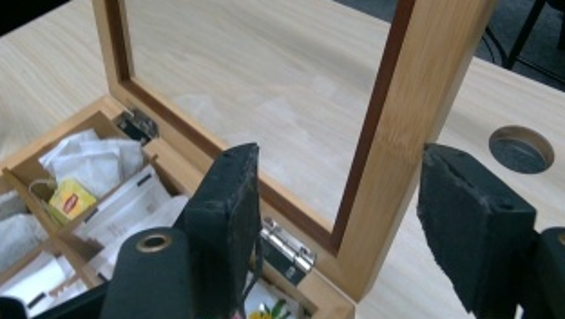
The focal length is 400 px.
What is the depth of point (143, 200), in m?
0.24
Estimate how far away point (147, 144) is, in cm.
25.3
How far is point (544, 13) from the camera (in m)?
1.44
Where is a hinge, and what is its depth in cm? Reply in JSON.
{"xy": [288, 256], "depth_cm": 20.1}
